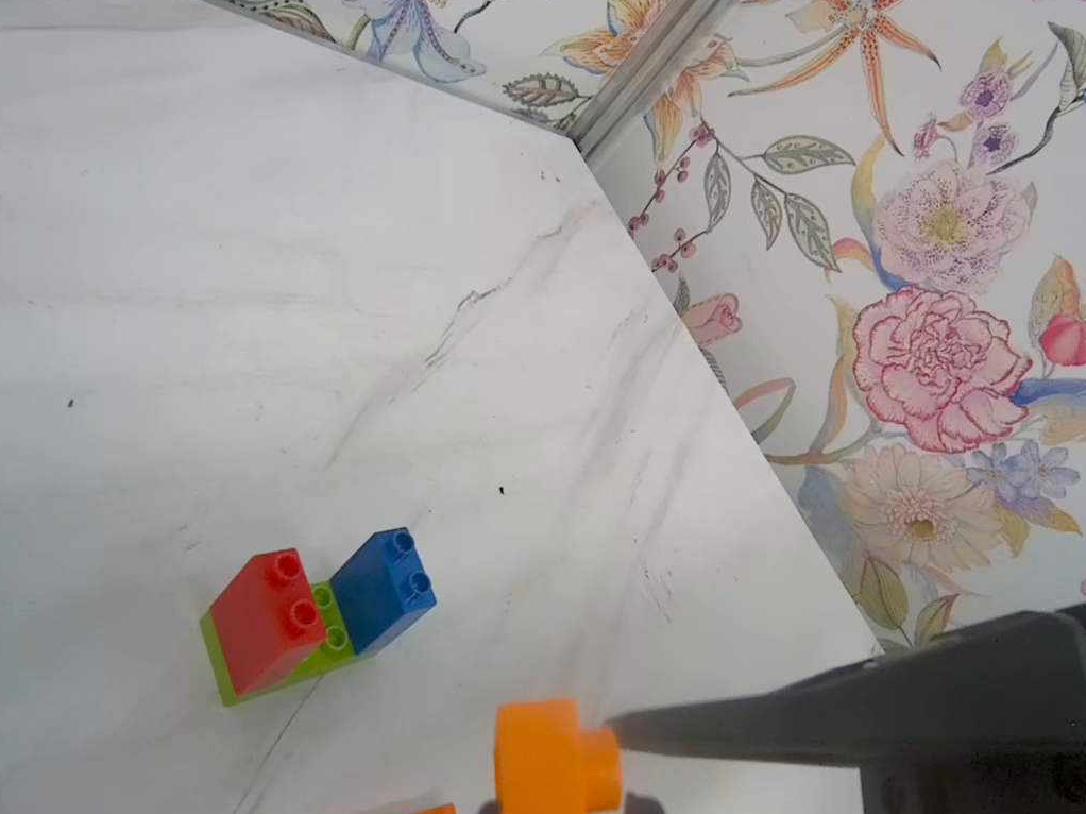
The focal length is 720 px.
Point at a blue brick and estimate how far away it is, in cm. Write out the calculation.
Position in the image: (385, 594)
Endpoints: (363, 544), (399, 635)
Apparent size = sqrt((399 - 363)^2 + (635 - 544)^2) = 98 px
Actual size ≈ 3.5 cm
Distance = focal length * actual size / apparent size = 720 * 3.5 / 98 = 25.7 cm
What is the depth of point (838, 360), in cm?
70.6
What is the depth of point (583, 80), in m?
0.77
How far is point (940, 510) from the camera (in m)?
0.66
